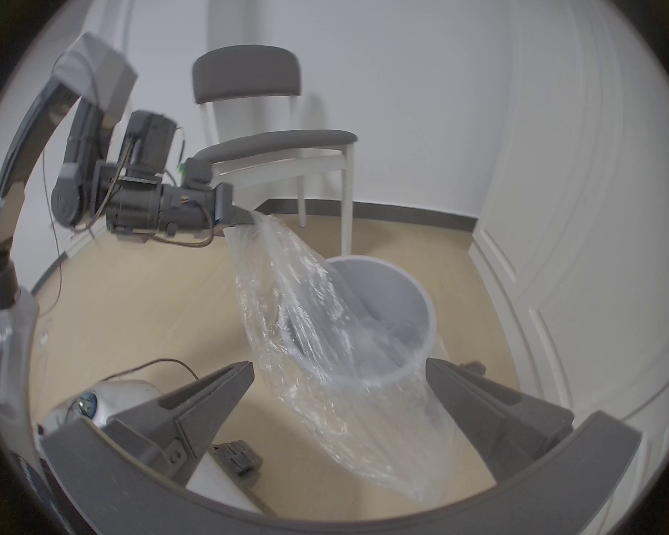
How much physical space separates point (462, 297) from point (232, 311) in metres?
0.769

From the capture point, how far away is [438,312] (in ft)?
1.732

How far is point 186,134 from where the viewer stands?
1.836 ft

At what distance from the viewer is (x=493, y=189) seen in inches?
21.45

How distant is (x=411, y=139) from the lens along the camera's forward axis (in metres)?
0.692

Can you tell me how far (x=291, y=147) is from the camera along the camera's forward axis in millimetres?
343

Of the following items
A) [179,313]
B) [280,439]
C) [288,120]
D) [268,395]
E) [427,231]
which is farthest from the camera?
[427,231]

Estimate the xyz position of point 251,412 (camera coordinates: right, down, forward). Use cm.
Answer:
(-18.5, 32.0, 32.9)

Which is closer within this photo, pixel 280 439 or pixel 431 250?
pixel 280 439

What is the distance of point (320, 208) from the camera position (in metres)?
1.006

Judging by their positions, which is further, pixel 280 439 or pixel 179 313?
pixel 179 313

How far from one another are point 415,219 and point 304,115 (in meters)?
0.748

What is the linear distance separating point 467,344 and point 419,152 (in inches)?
31.09

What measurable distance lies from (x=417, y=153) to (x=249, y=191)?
0.817m

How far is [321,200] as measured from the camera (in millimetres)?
973

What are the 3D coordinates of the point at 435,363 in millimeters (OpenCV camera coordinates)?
(52, 49, 82)

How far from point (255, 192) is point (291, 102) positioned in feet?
1.544

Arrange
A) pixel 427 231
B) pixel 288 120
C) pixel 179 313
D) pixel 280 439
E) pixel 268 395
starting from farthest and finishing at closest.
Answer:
pixel 427 231, pixel 288 120, pixel 179 313, pixel 268 395, pixel 280 439

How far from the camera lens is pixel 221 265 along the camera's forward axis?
71.3cm

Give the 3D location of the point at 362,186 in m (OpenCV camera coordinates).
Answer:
(0.136, -0.404, 0.883)

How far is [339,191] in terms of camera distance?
92.8 centimetres

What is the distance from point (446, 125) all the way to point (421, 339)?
34.82 inches

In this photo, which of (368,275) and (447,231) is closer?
(368,275)
